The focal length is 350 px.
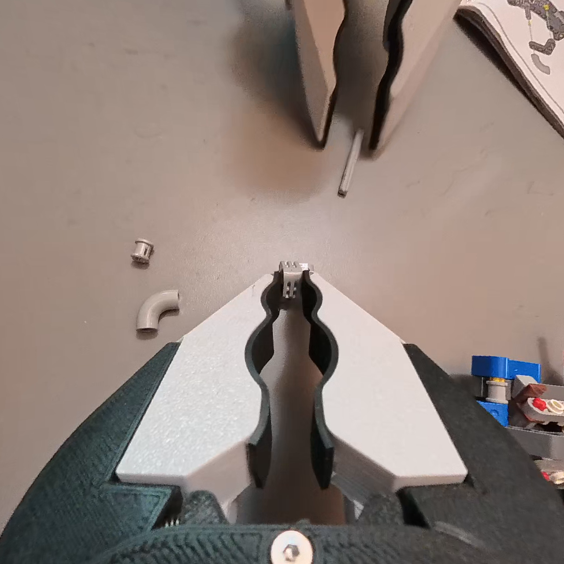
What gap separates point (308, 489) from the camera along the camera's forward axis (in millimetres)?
130

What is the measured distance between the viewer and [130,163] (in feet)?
0.544

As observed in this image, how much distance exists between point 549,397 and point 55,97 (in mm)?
252

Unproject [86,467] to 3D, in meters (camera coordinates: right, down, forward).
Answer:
(-0.035, 0.034, 0.063)

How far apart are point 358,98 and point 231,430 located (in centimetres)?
19.1

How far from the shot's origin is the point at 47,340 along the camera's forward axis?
0.135 metres

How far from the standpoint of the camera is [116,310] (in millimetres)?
142

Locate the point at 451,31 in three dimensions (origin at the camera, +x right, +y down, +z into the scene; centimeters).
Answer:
(10.7, -15.6, 23.3)

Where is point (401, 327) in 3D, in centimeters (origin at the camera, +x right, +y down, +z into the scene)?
(5.4, 2.1, 15.9)

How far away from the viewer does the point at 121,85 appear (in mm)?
179

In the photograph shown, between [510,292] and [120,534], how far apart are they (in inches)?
7.40

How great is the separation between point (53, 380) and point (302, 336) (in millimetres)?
95

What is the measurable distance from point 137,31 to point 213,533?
224 mm

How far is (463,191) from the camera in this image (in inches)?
7.52

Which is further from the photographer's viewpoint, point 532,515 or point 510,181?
point 510,181

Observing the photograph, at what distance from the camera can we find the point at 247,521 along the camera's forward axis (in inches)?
4.84

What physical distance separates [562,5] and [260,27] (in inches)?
7.83

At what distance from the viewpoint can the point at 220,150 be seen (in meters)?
0.176

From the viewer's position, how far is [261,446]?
0.231ft
